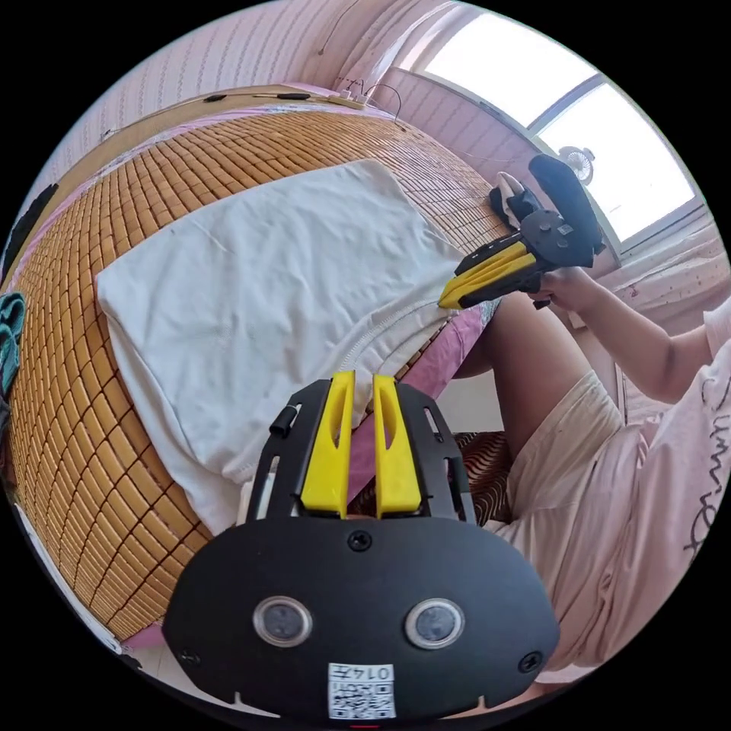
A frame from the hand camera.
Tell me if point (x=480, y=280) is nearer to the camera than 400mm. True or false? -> True
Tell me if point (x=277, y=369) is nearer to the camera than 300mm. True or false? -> True
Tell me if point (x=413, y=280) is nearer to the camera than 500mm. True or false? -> True
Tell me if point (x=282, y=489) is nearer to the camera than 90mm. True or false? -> True
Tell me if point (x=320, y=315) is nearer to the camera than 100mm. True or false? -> False
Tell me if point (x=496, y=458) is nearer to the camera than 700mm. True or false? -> True
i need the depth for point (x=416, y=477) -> 69mm
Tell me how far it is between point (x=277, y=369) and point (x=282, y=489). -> 152mm
